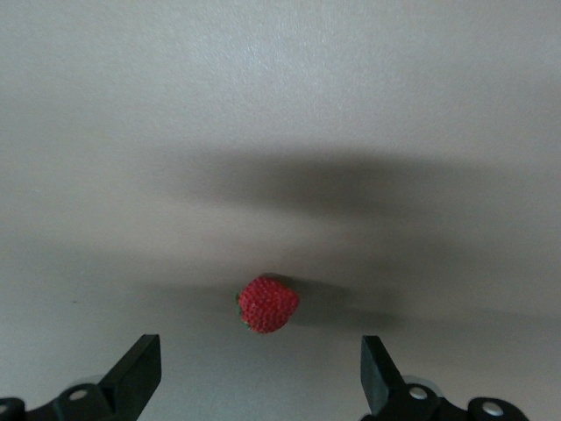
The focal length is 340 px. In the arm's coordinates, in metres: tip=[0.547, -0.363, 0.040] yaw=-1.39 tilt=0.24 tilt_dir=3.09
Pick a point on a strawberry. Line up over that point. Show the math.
Strawberry: pixel (267, 303)
Where the gripper would land: (266, 315)
Offset right in the image ≈ 0.001 m
Offset up in the image ≈ 0.006 m
Image right, in the arm's axes = (cos(yaw), sin(yaw)) = (cos(-1.39), sin(-1.39)) = (0.180, -0.984)
Image up, in the arm's axes = (-sin(yaw), cos(yaw)) = (0.984, 0.180)
Move = offset right * image right + offset up * image up = 0.001 * (0.180, -0.984) + 0.006 * (0.984, 0.180) = (0.006, 0.000) m
Goal = tip + move = (0.547, -0.363) + (0.006, 0.000) = (0.553, -0.363) m
Distance to move = sqrt(0.006^2 + 0.000^2) = 0.006 m
Lined up already (within 0.02 m)? 0.006 < 0.02, so yes
